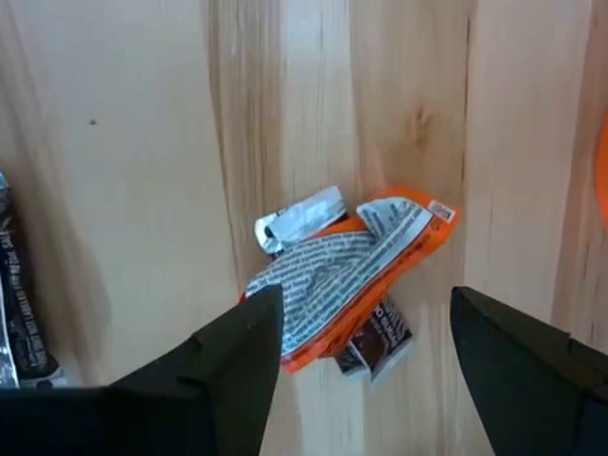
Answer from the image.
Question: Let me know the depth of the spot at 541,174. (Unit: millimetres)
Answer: about 151 mm

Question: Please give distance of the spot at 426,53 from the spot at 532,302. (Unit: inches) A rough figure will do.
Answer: about 4 in

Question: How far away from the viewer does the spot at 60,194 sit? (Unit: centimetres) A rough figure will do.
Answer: about 13 cm

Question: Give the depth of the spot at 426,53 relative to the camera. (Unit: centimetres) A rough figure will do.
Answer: about 13 cm

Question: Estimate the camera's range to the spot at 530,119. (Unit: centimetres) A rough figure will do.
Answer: about 14 cm

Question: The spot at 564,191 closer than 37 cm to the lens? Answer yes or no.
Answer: yes

